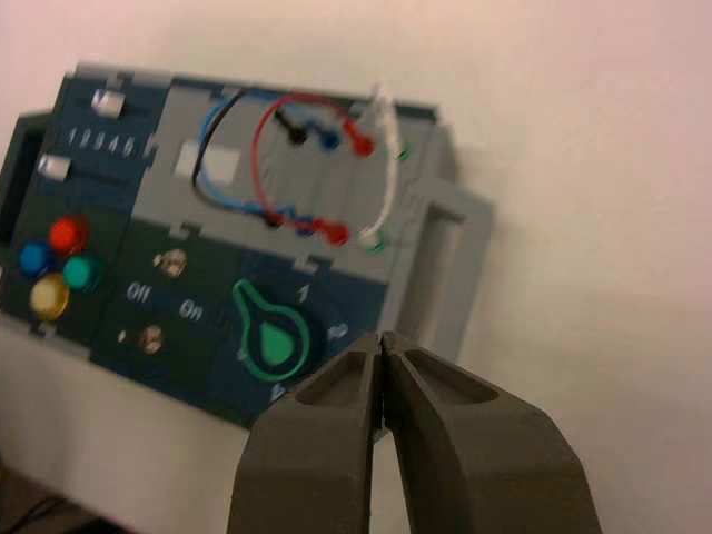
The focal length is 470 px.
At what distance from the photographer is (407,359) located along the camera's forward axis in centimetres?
11.3

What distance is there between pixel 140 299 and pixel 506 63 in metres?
0.315

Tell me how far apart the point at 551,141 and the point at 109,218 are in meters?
0.323

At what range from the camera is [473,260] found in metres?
0.259

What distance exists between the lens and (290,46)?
411mm

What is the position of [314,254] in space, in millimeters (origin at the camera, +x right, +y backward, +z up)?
(-25, -288, 8)

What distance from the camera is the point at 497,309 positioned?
13.13 inches

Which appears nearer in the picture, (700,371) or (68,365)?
(700,371)

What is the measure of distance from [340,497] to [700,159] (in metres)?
0.343

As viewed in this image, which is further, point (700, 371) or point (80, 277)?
point (80, 277)

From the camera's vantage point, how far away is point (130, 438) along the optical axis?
414 millimetres

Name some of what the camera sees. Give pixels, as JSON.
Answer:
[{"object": "white wire", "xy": [391, 179]}]

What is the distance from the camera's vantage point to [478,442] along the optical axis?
0.074 metres

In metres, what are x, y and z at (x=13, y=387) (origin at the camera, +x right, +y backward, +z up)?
(-0.343, -0.465, -0.121)

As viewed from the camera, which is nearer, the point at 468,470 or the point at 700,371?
the point at 468,470

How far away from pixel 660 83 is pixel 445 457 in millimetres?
345

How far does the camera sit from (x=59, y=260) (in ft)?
1.148

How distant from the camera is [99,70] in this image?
1.191 ft
